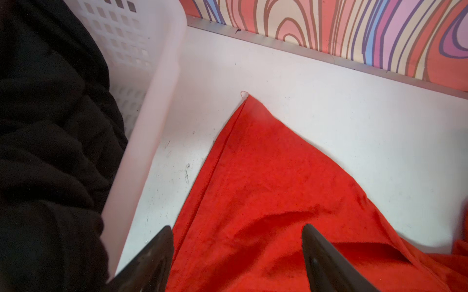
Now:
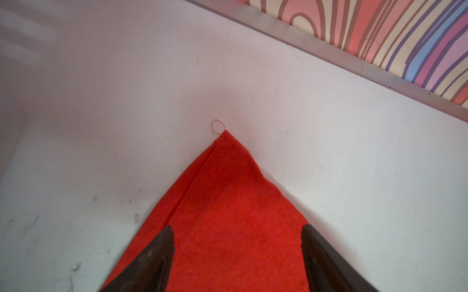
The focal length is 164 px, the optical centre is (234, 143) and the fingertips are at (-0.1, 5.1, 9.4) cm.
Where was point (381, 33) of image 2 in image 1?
[339, 38]
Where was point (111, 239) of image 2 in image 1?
[202, 152]
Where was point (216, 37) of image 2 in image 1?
[242, 51]
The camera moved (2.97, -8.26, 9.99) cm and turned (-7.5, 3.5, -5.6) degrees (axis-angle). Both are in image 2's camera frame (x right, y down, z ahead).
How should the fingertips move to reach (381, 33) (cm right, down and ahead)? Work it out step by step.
Match in image 1: (339, 38)
Lens distortion: small
Corrected for the turn = (339, 38) rotated by (7.5, -3.5, 5.6) degrees = (345, 21)
Shift in x = 345 - 381 = -36 px
Pixels from centre = 345 - 234 = 111 px
Depth = (focal length · move right - pixels from centre · move ahead) / shift = (164 · 2.97 - 111 · 9.99) / (-36) = (487.08 - 1108.89) / (-36) = -621.81 / (-36) = 17.3 cm
Right of the camera ≈ 15.6 cm
Down from the camera ≈ -10.9 cm
Offset = (right, down, depth) - fingertips = (15.6, -10.9, 17.3) - (-0.1, 5.1, 9.4) = (15.7, -16.0, 7.9) cm
Between the fingers? no
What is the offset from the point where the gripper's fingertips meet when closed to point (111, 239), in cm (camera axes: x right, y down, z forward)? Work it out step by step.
Match in image 1: (202, 152)
Lens distortion: small
Corrected for the turn = (202, 152) rotated by (7.5, -3.5, 5.6) degrees = (192, 127)
Shift in y = 127 - 239 = -112 px
Pixels from centre = 127 - 143 = -16 px
Depth = (focal length · move down - pixels from centre · move ahead) / shift = (164 · (-8.26) - (-16) · 9.99) / (-112) = (-1354.64 - (-159.84)) / (-112) = -1194.8 / (-112) = 10.7 cm
Right of the camera ≈ -8.1 cm
Down from the camera ≈ 5.9 cm
Offset = (right, down, depth) - fingertips = (-8.1, 5.9, 10.7) - (-0.1, 5.1, 9.4) = (-8.0, 0.8, 1.3) cm
Between the fingers? no
